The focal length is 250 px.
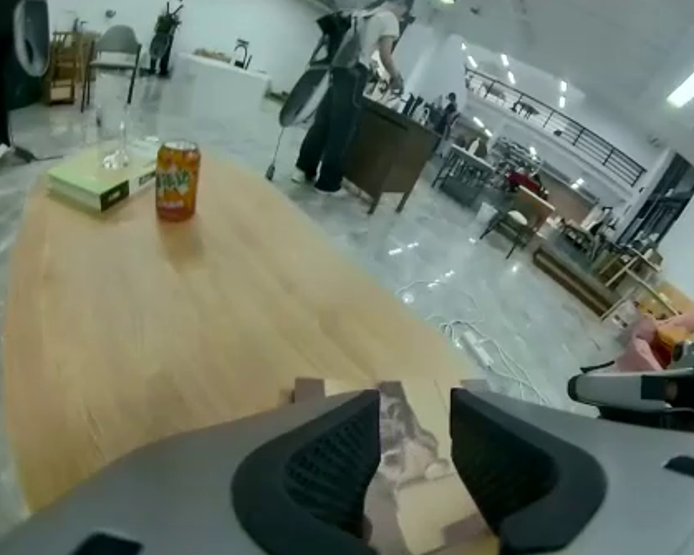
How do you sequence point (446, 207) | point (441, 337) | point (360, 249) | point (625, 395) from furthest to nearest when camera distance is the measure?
1. point (446, 207)
2. point (360, 249)
3. point (441, 337)
4. point (625, 395)

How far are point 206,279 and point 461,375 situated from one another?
1.223 ft

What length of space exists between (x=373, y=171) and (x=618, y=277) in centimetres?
430.9

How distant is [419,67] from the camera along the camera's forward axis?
3.573m

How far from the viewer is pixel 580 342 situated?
5.046ft

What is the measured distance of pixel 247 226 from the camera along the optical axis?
44.4 centimetres

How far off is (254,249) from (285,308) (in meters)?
0.128

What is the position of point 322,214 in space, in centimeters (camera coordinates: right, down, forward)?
(-16.9, -40.6, 163.7)

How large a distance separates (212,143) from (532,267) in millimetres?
3771

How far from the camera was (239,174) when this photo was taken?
58.9 centimetres

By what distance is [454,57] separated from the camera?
323.7 cm

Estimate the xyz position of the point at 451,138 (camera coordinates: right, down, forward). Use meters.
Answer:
(1.789, -2.585, 3.922)

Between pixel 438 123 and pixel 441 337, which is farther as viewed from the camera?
pixel 438 123

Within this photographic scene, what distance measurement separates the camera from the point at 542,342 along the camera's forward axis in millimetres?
1347

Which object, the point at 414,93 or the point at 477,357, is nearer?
the point at 477,357

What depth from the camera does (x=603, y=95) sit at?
1894 millimetres

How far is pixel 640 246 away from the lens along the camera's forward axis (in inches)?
89.34
